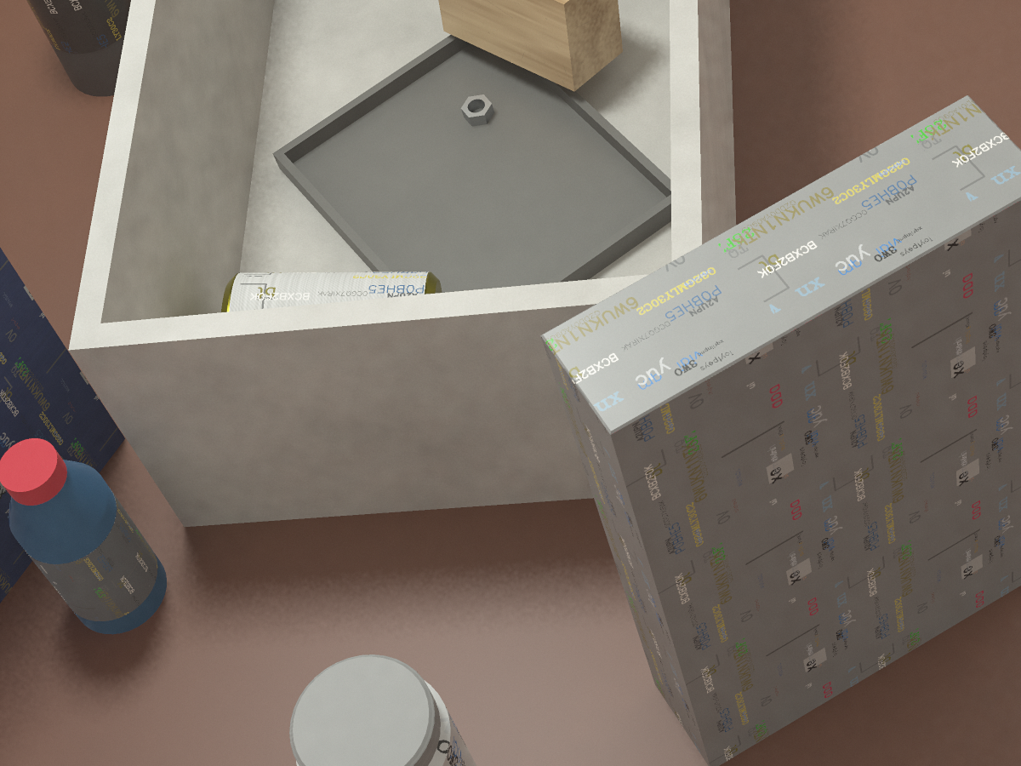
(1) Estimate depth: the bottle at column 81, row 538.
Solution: The camera is 105 cm from the bottle at column 81, row 538.
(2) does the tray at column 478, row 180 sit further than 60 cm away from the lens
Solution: yes
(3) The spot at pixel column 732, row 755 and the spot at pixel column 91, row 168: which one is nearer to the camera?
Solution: Going with the spot at pixel column 732, row 755.
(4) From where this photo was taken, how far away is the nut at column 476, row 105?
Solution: It's 126 cm away.
